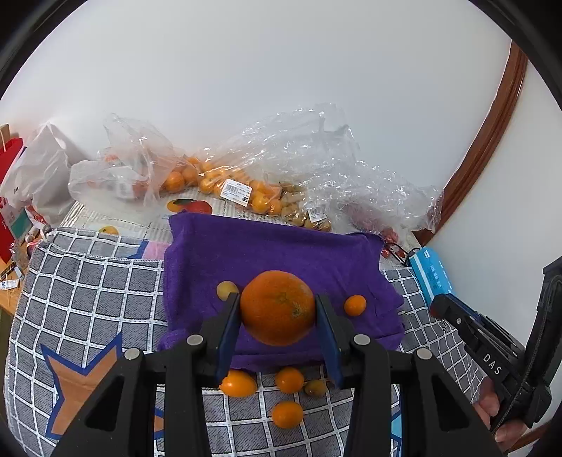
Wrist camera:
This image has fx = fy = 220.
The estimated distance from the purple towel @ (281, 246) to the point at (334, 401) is 25.3 centimetres.
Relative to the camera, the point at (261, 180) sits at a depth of 40.1 centimetres.
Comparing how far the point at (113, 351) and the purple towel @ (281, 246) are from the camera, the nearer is the point at (113, 351).
